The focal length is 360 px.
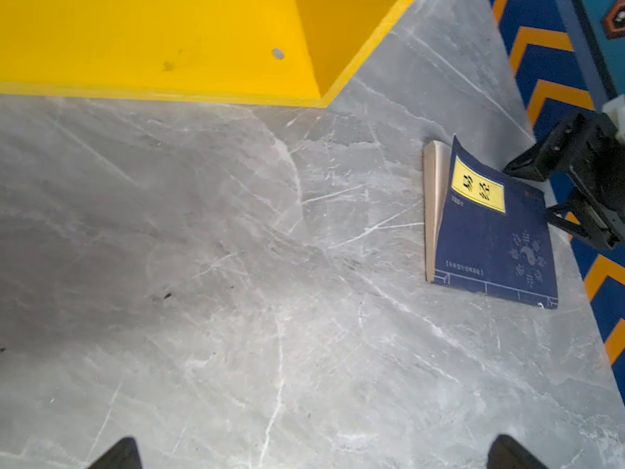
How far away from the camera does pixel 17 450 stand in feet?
0.56

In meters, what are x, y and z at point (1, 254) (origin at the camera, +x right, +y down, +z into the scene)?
(-0.162, 0.010, 0.189)

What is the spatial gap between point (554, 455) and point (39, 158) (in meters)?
0.48

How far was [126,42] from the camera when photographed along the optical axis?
0.24 metres

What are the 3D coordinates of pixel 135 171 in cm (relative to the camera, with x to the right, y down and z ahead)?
(-11.3, -3.7, 23.1)

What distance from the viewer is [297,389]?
0.24 m

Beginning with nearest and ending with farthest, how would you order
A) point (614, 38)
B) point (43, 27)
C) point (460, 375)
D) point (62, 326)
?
point (62, 326)
point (43, 27)
point (460, 375)
point (614, 38)

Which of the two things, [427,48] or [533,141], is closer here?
[427,48]

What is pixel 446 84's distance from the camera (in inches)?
16.33

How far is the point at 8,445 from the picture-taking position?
0.557ft

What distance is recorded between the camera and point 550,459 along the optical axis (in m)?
0.33

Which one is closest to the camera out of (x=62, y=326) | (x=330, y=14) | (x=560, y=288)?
(x=62, y=326)

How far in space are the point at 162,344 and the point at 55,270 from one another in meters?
0.07

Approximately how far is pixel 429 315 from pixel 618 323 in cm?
34.3

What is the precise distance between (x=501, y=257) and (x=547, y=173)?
85 millimetres

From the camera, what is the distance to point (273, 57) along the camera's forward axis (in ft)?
0.96

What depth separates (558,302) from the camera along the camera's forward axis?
1.304ft

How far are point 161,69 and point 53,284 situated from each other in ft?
0.47

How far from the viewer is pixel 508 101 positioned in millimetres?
470

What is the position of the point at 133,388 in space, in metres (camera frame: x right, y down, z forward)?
(-0.100, 0.081, 0.199)

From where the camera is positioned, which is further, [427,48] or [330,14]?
[427,48]

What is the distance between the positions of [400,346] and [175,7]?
291mm

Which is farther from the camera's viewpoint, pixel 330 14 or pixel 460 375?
pixel 460 375
